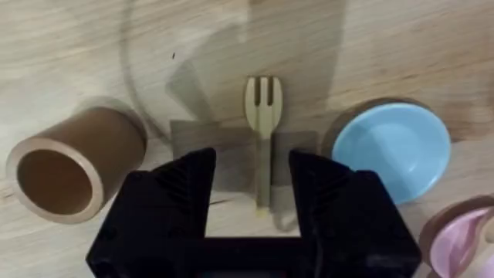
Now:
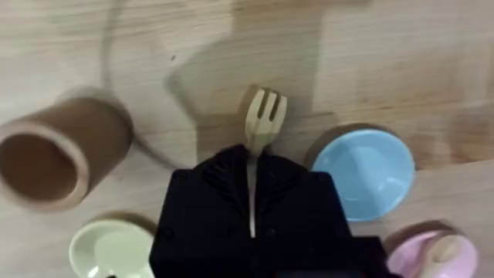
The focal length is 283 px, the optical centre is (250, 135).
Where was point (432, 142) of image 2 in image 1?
[470, 109]
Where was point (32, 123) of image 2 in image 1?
[42, 139]
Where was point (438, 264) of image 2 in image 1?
[491, 244]
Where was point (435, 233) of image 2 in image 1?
[485, 211]
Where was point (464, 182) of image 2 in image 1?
out of view
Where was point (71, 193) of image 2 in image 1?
[88, 205]
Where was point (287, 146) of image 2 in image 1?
[303, 132]
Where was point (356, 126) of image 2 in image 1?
[377, 101]
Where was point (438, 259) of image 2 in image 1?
[491, 239]
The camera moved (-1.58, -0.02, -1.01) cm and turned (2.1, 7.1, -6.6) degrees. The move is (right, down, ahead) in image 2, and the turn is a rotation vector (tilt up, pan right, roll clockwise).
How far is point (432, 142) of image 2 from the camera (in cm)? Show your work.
Same point in image 1: (470, 109)
Lens distortion: small
With the camera's turn undone = (470, 109) rotated by (-2.1, -7.1, 6.6) degrees = (419, 143)
Parallax in x = 419 - 432 = -13 px
Pixels from centre = 419 - 250 = 169 px
Depth = (focal length · move right - pixels from centre · move ahead) / parallax = (283 · (-1.58) - 169 · (-1.01)) / (-13) = (-447.14 - (-170.69)) / (-13) = -276.45 / (-13) = 21.3 cm
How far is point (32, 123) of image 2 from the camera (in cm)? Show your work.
Same point in image 1: (42, 139)
Lens distortion: small
With the camera's turn undone = (42, 139) rotated by (-2.1, -7.1, 6.6) degrees = (-17, 122)
Parallax in x = -17 - 32 = -49 px
Pixels from centre = -17 - 250 = -267 px
Depth = (focal length · move right - pixels from centre · move ahead) / parallax = (283 · (-1.58) - (-267) · (-1.01)) / (-49) = (-447.14 - 269.67) / (-49) = -716.81 / (-49) = 14.6 cm
